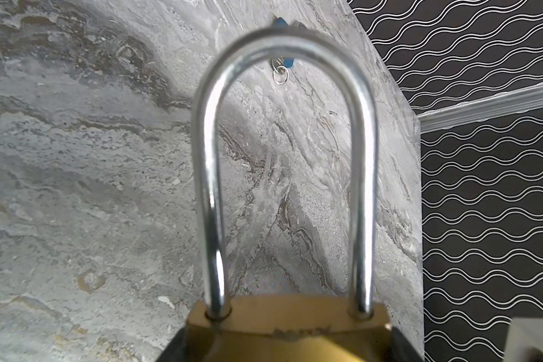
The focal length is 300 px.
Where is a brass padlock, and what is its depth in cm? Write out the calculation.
Position in the image: (287, 355)
Edges: (200, 244), (373, 244)
Size in the image = 373 - 200 = 173 px
True size ~ 4.7 cm
Depth = focal length * true size / size in the image = 300 * 4.7 / 173 = 8.2 cm
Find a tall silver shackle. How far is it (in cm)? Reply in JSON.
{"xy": [271, 42], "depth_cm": 7.3}
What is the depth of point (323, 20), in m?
0.433
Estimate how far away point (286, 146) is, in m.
0.331
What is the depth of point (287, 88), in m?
0.345
